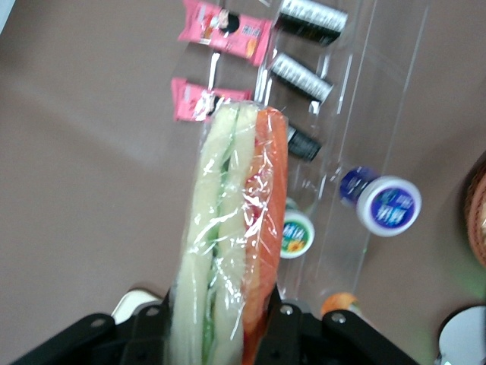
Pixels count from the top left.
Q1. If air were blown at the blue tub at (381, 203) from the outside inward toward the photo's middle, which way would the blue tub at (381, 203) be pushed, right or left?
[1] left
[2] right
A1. [1]

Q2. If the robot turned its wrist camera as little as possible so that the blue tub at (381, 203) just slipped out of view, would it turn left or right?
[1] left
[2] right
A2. [1]

